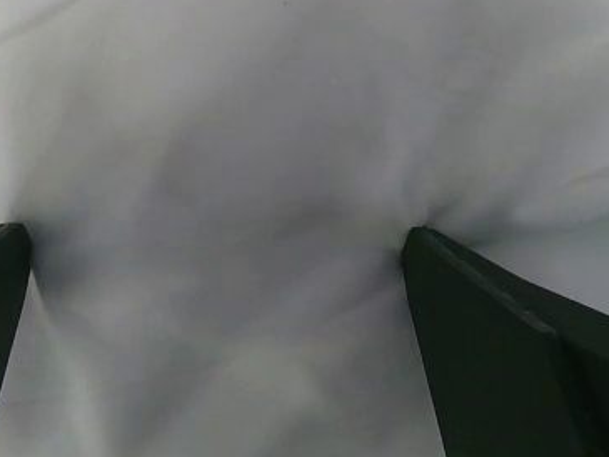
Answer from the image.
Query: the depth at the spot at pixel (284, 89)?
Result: The depth is 5.1 inches.
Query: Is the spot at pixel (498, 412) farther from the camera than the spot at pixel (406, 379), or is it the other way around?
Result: The spot at pixel (406, 379) is the more distant one.
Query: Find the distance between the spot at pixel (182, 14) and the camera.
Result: 4.9 inches, roughly.
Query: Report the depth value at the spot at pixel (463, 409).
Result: The depth is 4.8 inches.
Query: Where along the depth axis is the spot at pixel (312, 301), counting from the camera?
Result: Approximately 5.6 inches.
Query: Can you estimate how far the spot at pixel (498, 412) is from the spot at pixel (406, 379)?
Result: Straight line: 1.6 inches.
